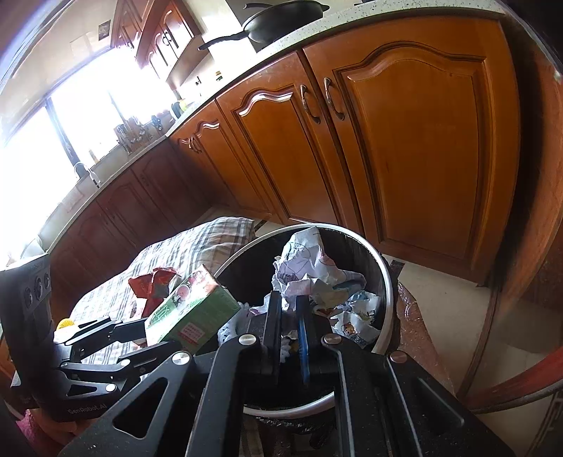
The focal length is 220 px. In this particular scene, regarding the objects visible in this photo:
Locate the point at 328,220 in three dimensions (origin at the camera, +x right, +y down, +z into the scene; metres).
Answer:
(0.165, -0.079, 0.815)

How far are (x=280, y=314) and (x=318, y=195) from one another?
68.5 centimetres

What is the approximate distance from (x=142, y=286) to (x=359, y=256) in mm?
315

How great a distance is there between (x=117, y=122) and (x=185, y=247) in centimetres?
226.1

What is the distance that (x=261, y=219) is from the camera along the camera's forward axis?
1.214 m

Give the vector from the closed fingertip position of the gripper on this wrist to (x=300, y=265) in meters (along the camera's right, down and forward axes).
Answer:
(0.008, -0.021, 0.011)

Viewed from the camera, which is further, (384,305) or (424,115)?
(424,115)

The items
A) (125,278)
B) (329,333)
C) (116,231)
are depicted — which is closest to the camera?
(329,333)

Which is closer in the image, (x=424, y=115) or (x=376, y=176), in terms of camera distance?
(x=424, y=115)

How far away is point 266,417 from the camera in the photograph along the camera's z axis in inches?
4.52

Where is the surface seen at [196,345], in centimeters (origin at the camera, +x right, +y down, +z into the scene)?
(-7.2, 8.4, 15.0)

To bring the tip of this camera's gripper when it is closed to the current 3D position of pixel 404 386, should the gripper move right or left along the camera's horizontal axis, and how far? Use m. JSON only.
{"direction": "right", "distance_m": 0.039}

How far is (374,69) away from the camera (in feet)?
1.005

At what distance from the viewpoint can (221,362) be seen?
0.067 m

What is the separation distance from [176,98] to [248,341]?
2637 millimetres

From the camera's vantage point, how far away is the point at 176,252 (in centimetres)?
38.3

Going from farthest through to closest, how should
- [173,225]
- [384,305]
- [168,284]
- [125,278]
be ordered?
1. [173,225]
2. [125,278]
3. [168,284]
4. [384,305]

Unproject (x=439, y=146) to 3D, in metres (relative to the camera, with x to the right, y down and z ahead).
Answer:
(0.321, -0.199, 0.336)

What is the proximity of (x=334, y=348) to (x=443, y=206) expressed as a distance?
1.732ft

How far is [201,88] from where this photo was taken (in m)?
1.501

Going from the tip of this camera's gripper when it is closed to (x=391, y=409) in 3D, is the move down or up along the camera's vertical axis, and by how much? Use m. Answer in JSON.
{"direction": "down", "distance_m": 0.022}

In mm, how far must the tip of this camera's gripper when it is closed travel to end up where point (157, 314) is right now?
124

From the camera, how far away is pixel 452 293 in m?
0.529

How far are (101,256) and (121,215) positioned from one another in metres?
0.364

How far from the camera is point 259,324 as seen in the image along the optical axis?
3.81 inches

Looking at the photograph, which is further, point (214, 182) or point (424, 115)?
point (214, 182)

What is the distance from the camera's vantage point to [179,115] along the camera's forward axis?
1.383 m
